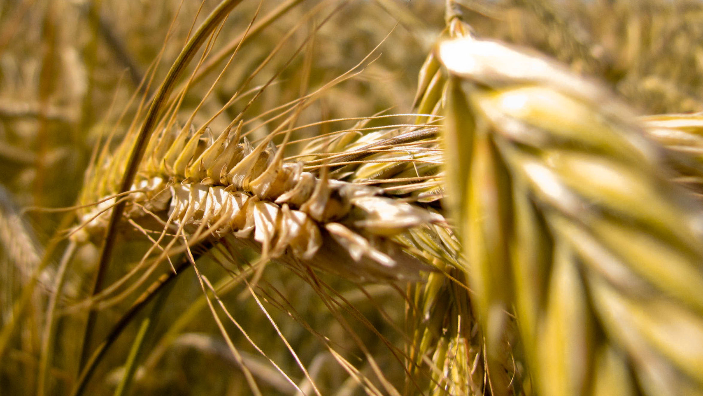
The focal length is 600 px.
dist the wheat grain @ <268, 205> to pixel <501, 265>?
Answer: 5.3 centimeters
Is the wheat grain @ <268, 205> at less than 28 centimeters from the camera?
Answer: yes
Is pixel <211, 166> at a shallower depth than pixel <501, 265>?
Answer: no
